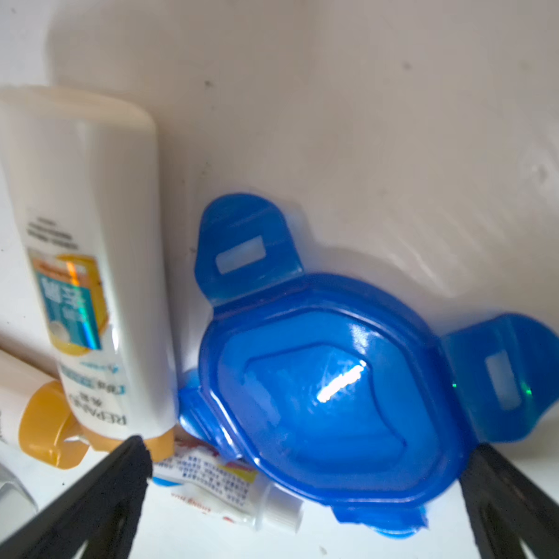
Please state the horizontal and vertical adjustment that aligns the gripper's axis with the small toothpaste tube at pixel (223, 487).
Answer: Move the gripper 3.3 cm to the left and 4.4 cm down.
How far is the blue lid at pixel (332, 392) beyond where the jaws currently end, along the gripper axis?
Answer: Around 0.5 cm forward.
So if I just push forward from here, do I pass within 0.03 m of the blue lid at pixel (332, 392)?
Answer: Yes.
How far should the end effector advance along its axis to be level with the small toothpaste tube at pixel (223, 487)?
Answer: About 1.6 cm along the axis.
